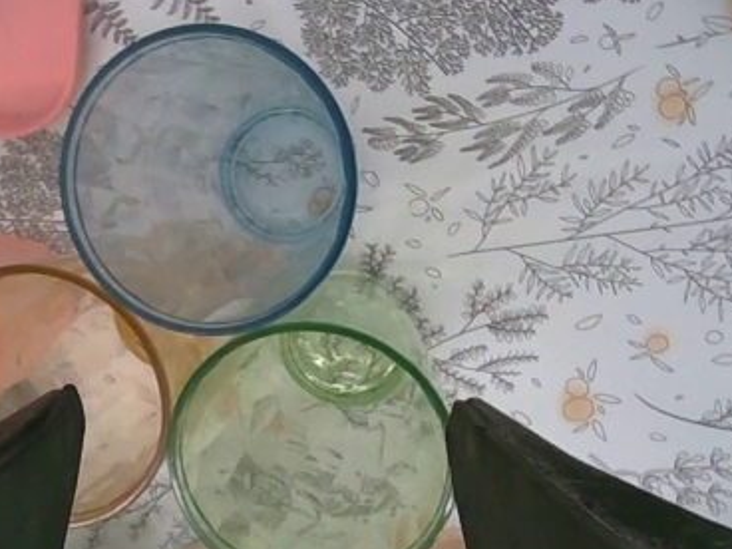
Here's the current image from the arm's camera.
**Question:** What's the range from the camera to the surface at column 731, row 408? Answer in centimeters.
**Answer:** Estimated at 35 centimeters.

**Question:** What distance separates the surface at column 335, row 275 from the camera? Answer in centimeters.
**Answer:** Maybe 33 centimeters.

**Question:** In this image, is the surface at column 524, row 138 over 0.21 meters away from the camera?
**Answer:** Yes

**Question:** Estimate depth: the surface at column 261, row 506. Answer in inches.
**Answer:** Somewhere near 9 inches.

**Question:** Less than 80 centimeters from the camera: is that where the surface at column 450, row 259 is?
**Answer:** Yes

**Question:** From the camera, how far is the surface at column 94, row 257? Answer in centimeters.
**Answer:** 22 centimeters or so.

